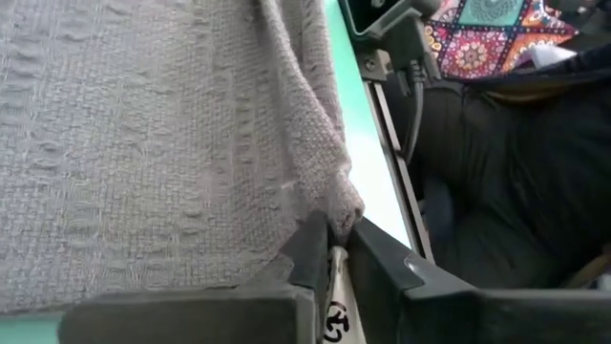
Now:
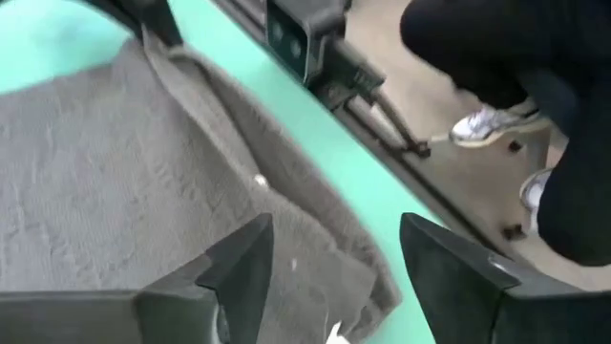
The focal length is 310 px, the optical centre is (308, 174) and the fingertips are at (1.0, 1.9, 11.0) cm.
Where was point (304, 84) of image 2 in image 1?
[353, 38]
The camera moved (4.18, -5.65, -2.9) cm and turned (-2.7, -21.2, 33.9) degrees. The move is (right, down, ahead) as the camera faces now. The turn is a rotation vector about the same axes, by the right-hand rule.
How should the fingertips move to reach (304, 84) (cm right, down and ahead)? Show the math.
Match in image 1: (353, 38)
Lens distortion: small
Corrected for the turn = (353, 38) rotated by (2.7, 21.2, -33.9) degrees = (375, -28)
Parallax in y = -28 - 84 = -112 px
Pixels from centre = -28 - 174 = -202 px
Depth = (focal length * move down - pixels from centre * move ahead) / parallax = (310 * (-5.65) - (-202) * (-2.9)) / (-112) = (-1751.5 - 585.8) / (-112) = -2337.3 / (-112) = 20.9 cm
Right of the camera = (x - centre x) * depth / focal length = (304 - 308) * 20.9 / 310 = -0.3 cm
Down from the camera = (y - centre y) * depth / focal length = (84 - 174) * 20.9 / 310 = -6.1 cm
From the fingertips = (right, down, depth) - fingertips = (-0.3, -6.1, 20.9) - (1.0, 1.9, 11.0) = (-1.3, -8.0, 9.9) cm
Would the fingertips close on that exact spot? no
